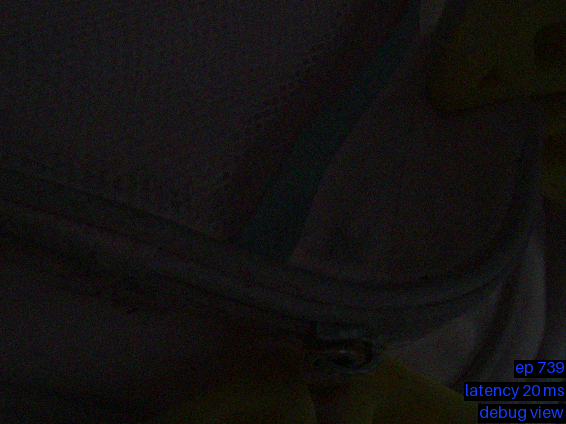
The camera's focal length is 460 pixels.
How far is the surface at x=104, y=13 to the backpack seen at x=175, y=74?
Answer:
0.6 inches
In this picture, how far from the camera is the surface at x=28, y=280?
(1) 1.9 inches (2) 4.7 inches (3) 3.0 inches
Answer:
3
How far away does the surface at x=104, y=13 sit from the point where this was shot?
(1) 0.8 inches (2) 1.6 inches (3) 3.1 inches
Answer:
3
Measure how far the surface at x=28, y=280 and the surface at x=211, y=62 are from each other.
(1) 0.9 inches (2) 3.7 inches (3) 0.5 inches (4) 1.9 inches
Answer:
4
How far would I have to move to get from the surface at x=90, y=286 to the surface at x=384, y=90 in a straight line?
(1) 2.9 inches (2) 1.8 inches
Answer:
1
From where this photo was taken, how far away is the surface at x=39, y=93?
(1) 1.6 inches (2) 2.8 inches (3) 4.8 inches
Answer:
2
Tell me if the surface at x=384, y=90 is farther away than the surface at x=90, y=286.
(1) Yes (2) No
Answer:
1
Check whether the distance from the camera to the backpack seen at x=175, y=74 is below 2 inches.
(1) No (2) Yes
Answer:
1
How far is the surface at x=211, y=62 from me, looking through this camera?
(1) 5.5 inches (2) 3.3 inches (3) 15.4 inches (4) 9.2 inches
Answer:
2
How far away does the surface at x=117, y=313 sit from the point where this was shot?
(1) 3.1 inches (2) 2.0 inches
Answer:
1
